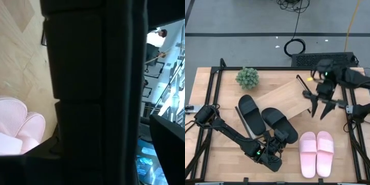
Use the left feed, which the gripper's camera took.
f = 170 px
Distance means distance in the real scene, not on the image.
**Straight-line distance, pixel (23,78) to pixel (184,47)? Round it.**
454 cm.

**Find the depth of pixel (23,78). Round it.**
31 cm.

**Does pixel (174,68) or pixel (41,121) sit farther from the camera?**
Pixel (174,68).

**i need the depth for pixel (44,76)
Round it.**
38 cm.

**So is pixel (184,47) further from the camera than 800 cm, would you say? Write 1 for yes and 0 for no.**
0

